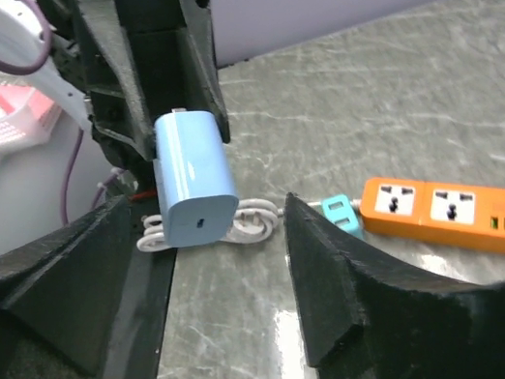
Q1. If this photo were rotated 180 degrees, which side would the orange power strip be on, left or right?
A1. left

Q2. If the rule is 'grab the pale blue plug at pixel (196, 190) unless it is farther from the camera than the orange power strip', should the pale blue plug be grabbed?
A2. yes

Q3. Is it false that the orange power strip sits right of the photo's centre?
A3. no

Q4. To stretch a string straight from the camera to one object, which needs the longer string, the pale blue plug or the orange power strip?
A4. the orange power strip

